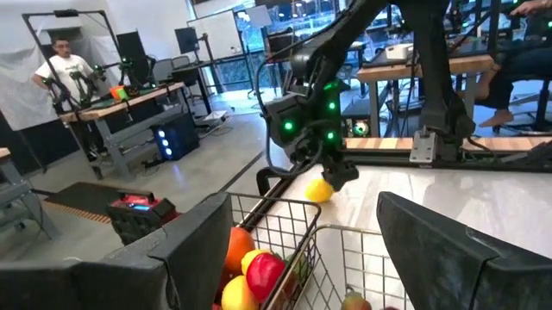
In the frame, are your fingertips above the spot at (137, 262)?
Yes.
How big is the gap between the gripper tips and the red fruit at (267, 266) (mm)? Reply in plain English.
That's about 305 millimetres.
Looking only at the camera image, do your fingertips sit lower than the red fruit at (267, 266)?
No.
